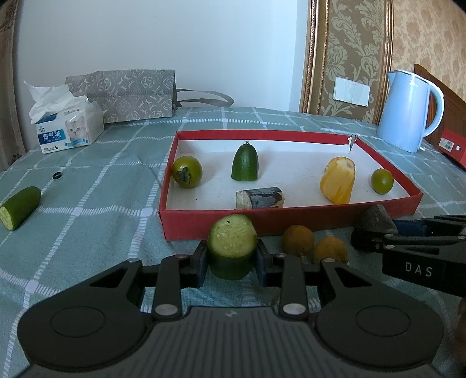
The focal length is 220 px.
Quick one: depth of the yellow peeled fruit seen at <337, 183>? 222 mm
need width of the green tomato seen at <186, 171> 35 mm
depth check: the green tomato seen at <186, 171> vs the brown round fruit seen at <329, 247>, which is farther The green tomato
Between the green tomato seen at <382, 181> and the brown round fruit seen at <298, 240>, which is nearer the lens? The brown round fruit
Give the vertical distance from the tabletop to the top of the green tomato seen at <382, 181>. 34 mm
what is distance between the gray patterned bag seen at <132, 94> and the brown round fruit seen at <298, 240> 478 mm
